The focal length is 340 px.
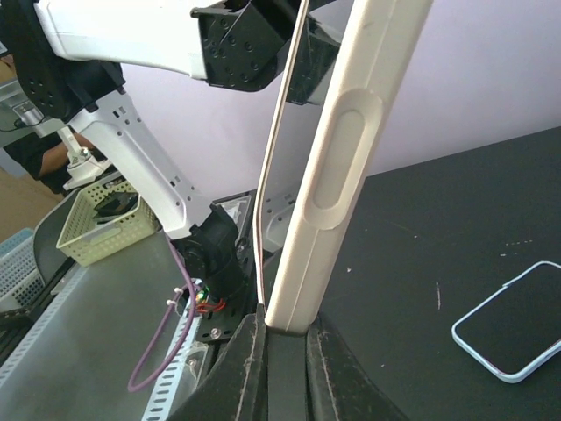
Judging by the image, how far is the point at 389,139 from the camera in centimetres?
69.3

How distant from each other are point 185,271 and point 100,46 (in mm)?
292

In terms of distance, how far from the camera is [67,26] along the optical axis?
1.033 feet

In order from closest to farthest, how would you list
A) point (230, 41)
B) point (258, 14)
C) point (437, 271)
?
point (258, 14)
point (230, 41)
point (437, 271)

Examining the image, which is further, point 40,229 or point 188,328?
point 40,229

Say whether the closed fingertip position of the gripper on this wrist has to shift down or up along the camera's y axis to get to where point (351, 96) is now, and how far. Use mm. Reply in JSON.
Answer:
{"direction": "up", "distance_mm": 56}

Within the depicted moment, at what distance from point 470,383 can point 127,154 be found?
44.7 centimetres

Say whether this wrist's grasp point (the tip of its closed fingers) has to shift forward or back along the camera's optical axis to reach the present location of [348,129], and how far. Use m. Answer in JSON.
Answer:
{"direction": "back", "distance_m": 0.026}

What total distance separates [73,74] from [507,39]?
650 millimetres

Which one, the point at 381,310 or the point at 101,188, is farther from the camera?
the point at 101,188

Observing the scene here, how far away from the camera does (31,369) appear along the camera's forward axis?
23.50 inches

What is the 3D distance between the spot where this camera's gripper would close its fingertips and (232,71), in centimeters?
22.8

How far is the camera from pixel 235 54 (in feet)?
0.85

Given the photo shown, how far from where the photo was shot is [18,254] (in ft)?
3.62

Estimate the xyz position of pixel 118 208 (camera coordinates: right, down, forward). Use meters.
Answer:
(-0.413, -0.009, 0.892)

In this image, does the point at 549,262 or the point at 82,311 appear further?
the point at 82,311

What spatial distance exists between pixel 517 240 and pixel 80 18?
0.56 meters

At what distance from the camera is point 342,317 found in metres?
0.45

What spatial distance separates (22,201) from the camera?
2.92 metres

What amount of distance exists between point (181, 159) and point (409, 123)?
1.659 feet

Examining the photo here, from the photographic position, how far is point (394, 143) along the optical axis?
27.39 inches

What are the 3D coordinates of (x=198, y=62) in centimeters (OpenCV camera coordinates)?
(-6.4, -12.1, 27.7)

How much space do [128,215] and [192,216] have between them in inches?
15.47

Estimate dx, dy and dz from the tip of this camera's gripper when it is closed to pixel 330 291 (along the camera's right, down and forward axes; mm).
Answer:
(74, 83, 402)

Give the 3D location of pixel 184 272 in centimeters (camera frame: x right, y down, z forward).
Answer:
(-13.0, 8.5, 48.1)

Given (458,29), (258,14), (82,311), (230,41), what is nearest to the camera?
(258,14)

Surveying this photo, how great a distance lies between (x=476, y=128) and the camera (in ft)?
2.14
